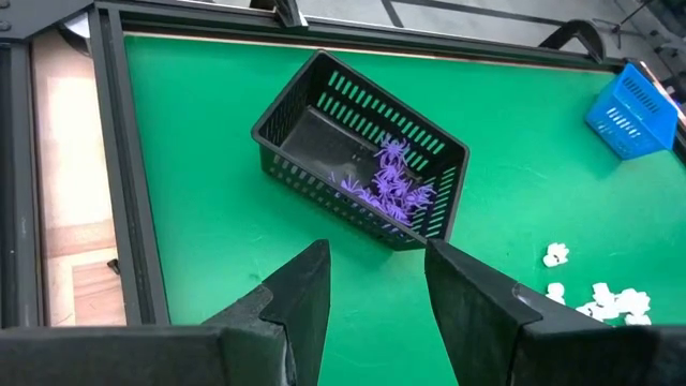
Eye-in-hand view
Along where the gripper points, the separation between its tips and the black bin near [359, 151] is 21 cm.
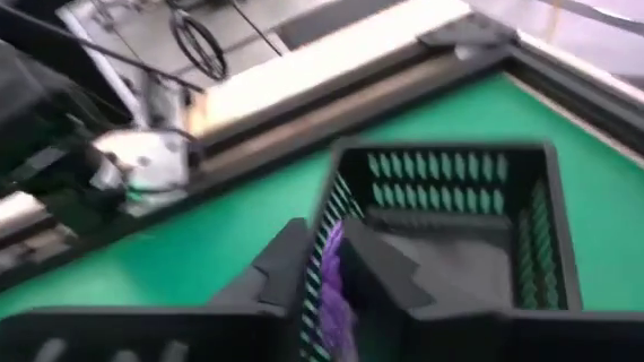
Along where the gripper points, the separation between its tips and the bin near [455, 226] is 11 cm.
